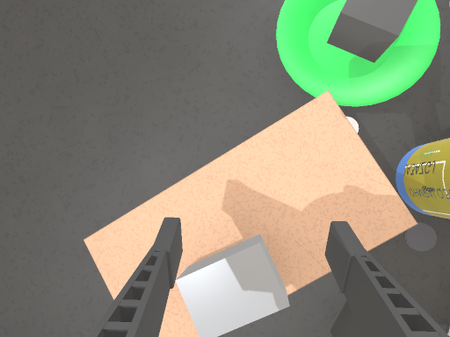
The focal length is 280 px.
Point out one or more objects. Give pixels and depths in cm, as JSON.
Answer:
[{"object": "plate", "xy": [347, 67], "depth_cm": 26.6}, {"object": "coin", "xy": [421, 237], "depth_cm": 25.1}, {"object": "box", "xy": [266, 201], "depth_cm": 19.4}, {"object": "block", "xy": [232, 288], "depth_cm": 16.4}]

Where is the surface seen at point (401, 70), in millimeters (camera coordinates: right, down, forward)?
(159, -88, 252)

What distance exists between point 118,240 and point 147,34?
0.218 metres

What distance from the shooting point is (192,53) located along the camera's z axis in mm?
292

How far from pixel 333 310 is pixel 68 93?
0.351 m

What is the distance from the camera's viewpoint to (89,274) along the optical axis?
29.2cm

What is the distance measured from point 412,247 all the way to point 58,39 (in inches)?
16.52

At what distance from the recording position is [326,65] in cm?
26.9

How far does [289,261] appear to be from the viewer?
190 mm

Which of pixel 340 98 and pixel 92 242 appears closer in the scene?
pixel 92 242

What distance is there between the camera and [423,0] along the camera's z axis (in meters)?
0.250

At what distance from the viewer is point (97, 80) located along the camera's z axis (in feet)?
0.998

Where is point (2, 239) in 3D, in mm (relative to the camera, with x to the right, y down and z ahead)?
(-245, 78, 308)

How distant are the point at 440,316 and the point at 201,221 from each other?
232 mm

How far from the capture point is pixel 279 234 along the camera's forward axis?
192 millimetres

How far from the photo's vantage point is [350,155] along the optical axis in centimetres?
18.9

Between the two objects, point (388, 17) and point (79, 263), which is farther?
point (79, 263)

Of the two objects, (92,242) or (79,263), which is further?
(79,263)
